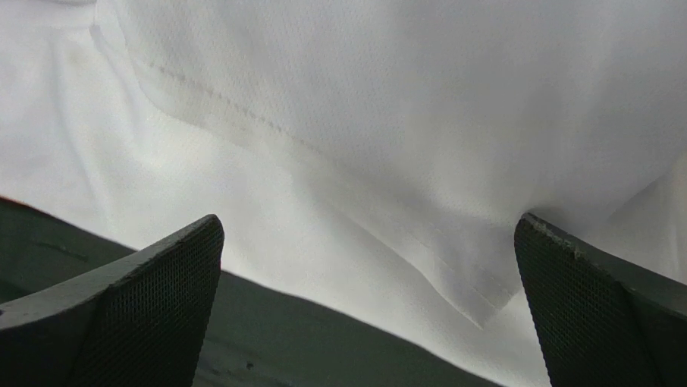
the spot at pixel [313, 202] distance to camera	7.3 in
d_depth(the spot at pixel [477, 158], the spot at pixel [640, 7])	1.4 in
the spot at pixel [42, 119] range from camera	8.8 in
